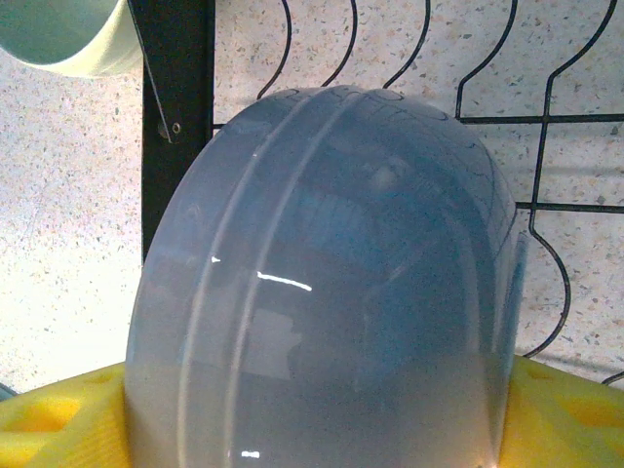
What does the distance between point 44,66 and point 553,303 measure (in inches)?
11.91

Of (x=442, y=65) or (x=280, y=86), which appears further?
(x=280, y=86)

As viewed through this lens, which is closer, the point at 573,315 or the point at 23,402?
the point at 23,402

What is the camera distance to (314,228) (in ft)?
0.21

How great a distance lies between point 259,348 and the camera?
60mm

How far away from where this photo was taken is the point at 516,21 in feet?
0.59

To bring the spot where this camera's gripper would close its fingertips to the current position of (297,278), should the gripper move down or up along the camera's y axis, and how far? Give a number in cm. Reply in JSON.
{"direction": "up", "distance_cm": 2.8}

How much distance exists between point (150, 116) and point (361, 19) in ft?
0.41

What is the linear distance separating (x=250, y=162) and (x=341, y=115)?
0.074ft

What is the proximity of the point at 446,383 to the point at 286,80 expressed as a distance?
0.688 feet

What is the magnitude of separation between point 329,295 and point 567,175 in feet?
0.56

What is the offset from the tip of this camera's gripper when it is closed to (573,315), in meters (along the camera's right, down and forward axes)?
(0.125, 0.003, 0.091)

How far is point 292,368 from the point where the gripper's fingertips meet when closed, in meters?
0.04

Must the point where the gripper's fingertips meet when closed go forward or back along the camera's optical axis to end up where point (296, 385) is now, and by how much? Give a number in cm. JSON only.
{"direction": "back", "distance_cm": 3.4}

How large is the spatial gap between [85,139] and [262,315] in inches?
12.57

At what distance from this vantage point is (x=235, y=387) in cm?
6.0

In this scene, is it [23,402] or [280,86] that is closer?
[23,402]

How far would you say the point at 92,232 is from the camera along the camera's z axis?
0.32 metres

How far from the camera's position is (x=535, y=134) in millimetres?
181

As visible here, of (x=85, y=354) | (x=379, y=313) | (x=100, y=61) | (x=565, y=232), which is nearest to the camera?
(x=379, y=313)

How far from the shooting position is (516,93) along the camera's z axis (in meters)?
0.18

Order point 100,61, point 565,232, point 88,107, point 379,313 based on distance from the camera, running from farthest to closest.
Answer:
1. point 88,107
2. point 100,61
3. point 565,232
4. point 379,313

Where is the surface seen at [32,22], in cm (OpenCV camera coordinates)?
(-18.1, -13.9, 24.4)

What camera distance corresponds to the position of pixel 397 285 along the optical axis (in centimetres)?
6.2

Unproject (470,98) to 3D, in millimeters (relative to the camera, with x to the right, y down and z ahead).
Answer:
(79, -70, 191)

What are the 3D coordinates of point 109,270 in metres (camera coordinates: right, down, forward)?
(-0.169, 0.027, 0.315)

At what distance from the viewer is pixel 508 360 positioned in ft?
0.24
